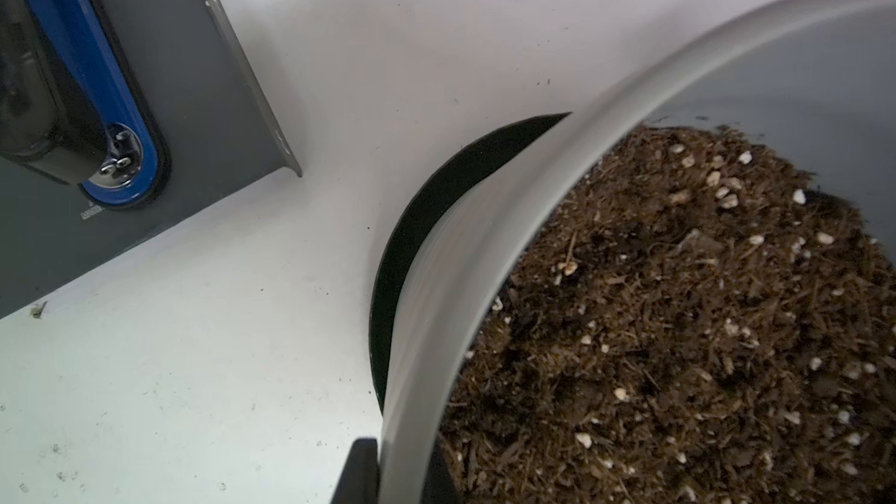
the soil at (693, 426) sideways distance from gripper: right: 9.4 centimetres
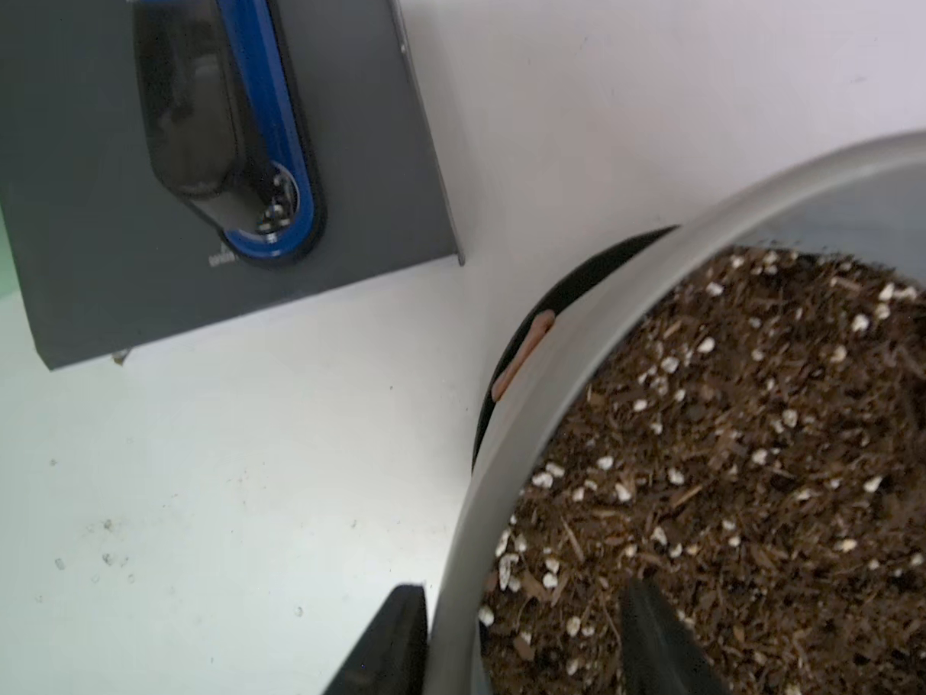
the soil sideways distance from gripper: right: 7.8 centimetres
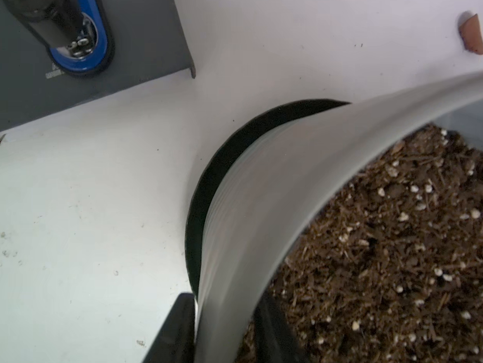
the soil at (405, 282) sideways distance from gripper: right: 11.6 centimetres
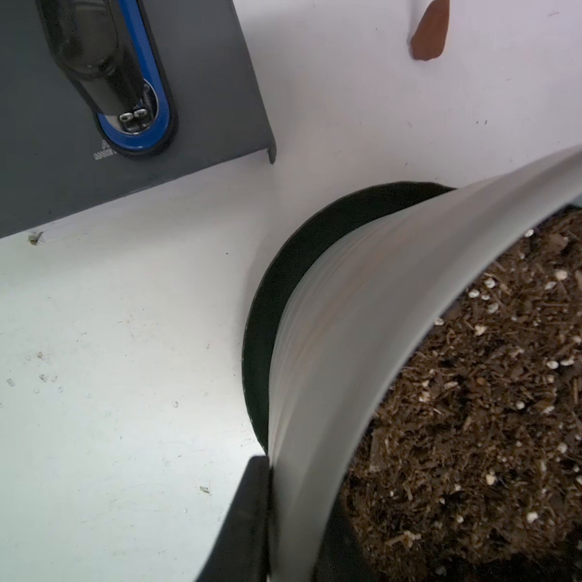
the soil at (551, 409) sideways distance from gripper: right: 13.5 centimetres
